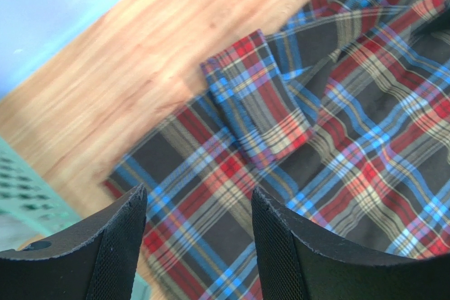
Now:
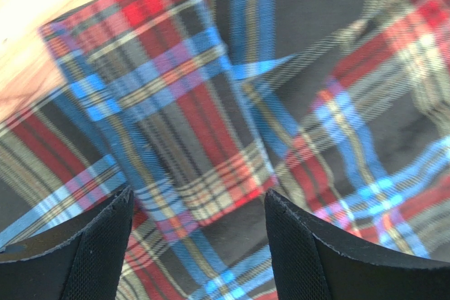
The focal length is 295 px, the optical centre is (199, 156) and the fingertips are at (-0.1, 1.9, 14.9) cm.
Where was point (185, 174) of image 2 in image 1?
[264, 127]
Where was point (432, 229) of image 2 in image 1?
[413, 155]
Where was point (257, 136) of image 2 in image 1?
[297, 106]
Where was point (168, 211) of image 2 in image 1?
[257, 149]
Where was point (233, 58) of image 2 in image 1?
[282, 69]
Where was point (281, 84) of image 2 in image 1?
[307, 82]
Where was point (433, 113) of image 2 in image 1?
[389, 91]
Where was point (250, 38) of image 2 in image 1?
[289, 61]
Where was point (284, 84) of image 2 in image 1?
[309, 82]
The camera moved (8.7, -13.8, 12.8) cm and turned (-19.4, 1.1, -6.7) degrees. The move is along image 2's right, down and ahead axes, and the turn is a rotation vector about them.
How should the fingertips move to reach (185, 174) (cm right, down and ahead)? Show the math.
Match in image 1: (264, 127)
Lens distortion: small
Corrected for the turn = (264, 127) rotated by (19.4, -1.1, 6.7) degrees = (273, 28)
Shift in y = 28 - 174 = -146 px
Pixels from centre = 28 - 156 = -128 px
Depth = (focal length * move down - pixels from centre * move ahead) / shift = (295 * (-13.8) - (-128) * 12.8) / (-146) = (-4071 - (-1638.4)) / (-146) = -2432.6 / (-146) = 16.7 cm
Right of the camera = (x - centre x) * depth / focal length = (185 - 199) * 16.7 / 295 = -0.8 cm
Down from the camera = (y - centre y) * depth / focal length = (174 - 156) * 16.7 / 295 = 1.0 cm
Offset = (right, down, depth) - fingertips = (-0.8, 1.0, 16.7) - (-0.1, 1.9, 14.9) = (-0.7, -0.9, 1.8) cm
Would the fingertips close on that exact spot? no
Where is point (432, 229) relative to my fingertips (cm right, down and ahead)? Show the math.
Match in image 1: (413, 155)
Lens distortion: small
Corrected for the turn = (413, 155) rotated by (19.4, -1.1, 6.7) degrees = (418, 78)
Shift in y = 78 - 229 = -151 px
Pixels from centre = 78 - 156 = -78 px
Depth = (focal length * move down - pixels from centre * move ahead) / shift = (295 * (-13.8) - (-78) * 12.8) / (-151) = (-4071 - (-998.4)) / (-151) = -3072.6 / (-151) = 20.3 cm
Right of the camera ≈ 16.2 cm
Down from the camera ≈ 5.1 cm
Offset = (right, down, depth) - fingertips = (16.2, 5.1, 20.3) - (-0.1, 1.9, 14.9) = (16.3, 3.2, 5.4) cm
Would the fingertips close on that exact spot? no
